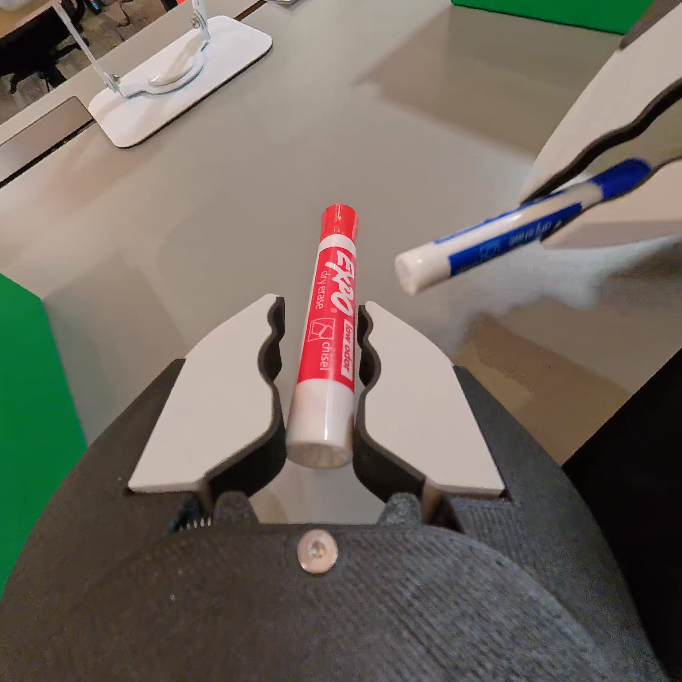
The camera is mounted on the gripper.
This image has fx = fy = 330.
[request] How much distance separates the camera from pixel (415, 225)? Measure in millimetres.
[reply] Roughly 232 mm.
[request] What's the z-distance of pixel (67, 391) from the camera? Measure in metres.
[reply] Roughly 0.228 m.
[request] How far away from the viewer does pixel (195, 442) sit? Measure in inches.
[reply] Roughly 2.8 in.
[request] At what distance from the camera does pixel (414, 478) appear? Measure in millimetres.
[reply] Roughly 67 mm.
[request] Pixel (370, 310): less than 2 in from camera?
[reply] No.
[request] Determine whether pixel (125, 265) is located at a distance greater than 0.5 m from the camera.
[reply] No.
